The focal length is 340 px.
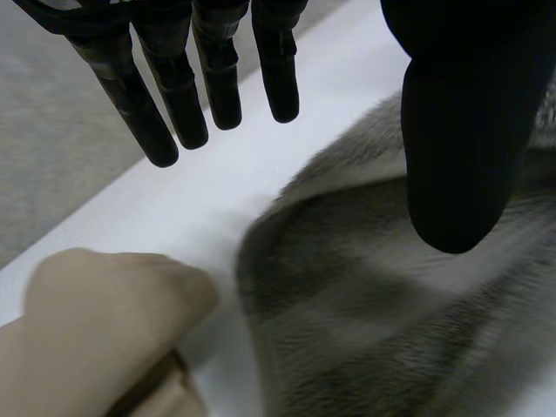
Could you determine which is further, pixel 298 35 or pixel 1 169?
pixel 298 35

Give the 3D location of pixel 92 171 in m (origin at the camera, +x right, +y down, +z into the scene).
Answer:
(-0.264, -0.053, 0.486)

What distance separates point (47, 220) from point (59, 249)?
2.64 inches

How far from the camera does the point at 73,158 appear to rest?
468mm

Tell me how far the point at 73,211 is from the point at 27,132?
0.115 m

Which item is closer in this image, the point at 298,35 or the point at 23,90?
the point at 23,90

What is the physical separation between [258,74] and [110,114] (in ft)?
0.860

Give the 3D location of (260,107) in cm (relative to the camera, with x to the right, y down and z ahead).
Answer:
(-2.7, -15.2, 51.4)

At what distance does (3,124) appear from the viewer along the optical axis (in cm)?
41.5

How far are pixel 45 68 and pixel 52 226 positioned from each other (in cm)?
20.6

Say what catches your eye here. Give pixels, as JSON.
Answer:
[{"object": "towel", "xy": [365, 330]}]

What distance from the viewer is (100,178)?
49.4cm

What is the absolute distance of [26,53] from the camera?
41.8cm

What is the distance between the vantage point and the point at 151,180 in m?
0.466

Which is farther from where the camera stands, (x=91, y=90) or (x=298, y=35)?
(x=298, y=35)

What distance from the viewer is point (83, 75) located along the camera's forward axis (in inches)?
18.07

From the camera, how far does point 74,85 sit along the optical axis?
1.494 feet

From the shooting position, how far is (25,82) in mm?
422
